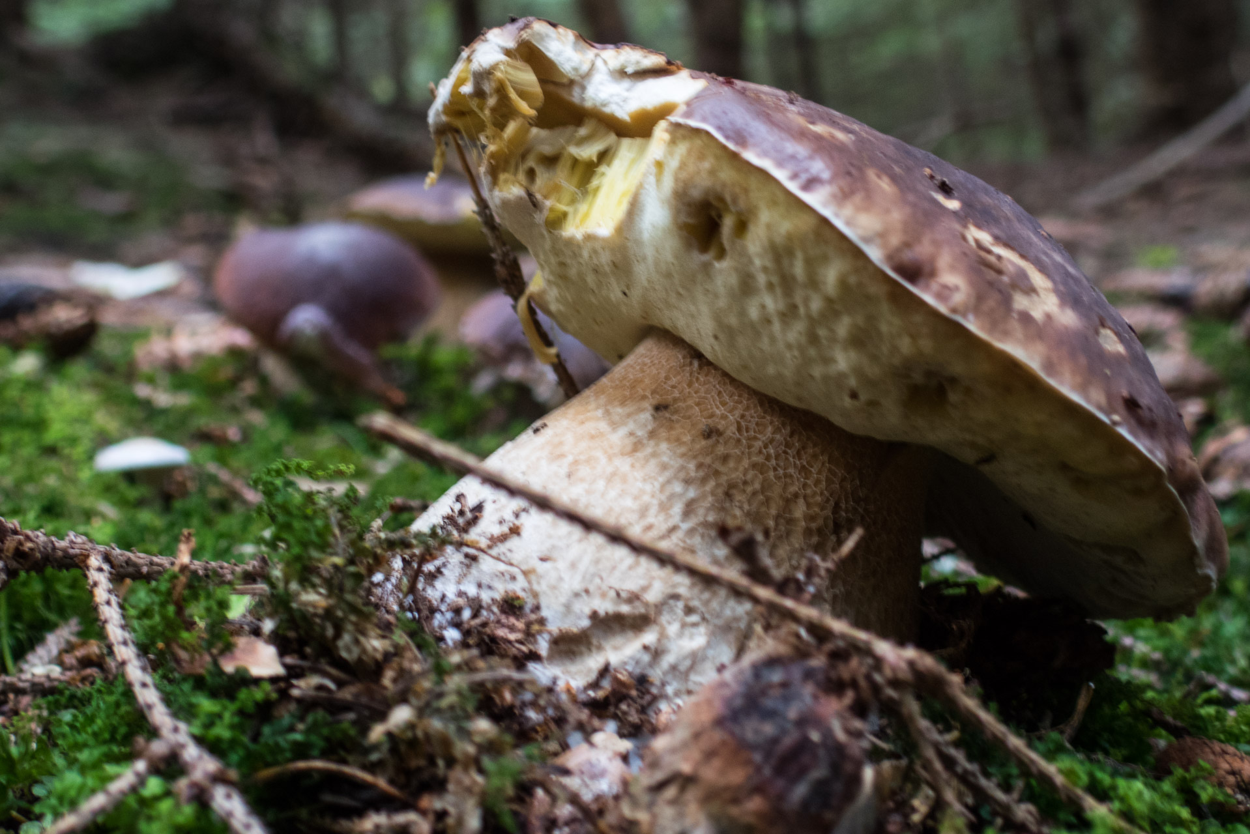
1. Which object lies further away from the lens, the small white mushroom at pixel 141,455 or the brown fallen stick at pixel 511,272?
The small white mushroom.
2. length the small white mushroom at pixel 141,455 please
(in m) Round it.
About 0.02 m.
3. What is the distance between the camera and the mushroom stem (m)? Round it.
About 0.14 m.
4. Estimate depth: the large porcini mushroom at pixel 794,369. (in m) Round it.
About 0.14 m.
